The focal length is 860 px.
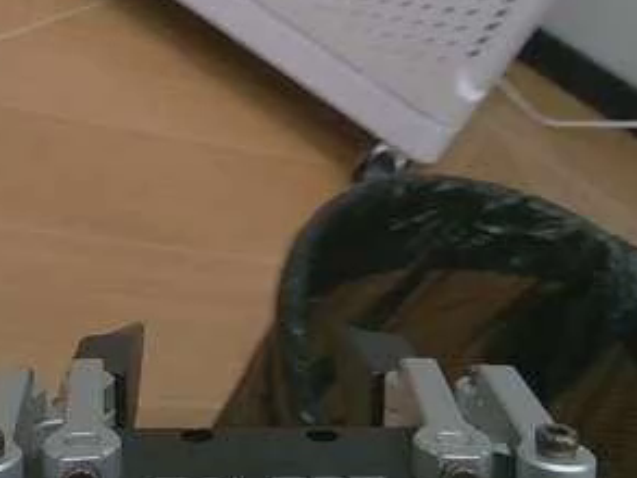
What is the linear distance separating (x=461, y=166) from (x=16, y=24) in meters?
0.48

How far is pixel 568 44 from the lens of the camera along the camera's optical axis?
121.5 centimetres

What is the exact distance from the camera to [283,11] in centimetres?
76.5

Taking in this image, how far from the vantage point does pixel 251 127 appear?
0.79m

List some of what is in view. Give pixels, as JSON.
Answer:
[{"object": "bin", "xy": [629, 344]}]

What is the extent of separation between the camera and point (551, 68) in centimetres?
121.9

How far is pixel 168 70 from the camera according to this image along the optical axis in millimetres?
797

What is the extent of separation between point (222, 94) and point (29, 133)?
222mm

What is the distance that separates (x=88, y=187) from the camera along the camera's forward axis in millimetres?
633

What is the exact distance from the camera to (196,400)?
21.69 inches

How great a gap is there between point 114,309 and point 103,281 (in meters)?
0.02

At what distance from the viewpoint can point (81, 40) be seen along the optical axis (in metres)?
0.77

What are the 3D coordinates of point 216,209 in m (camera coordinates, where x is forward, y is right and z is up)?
(0.688, -0.083, 0.024)

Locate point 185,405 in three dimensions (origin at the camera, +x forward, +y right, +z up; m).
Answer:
(0.544, -0.084, -0.104)

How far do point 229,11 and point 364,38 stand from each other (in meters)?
0.13
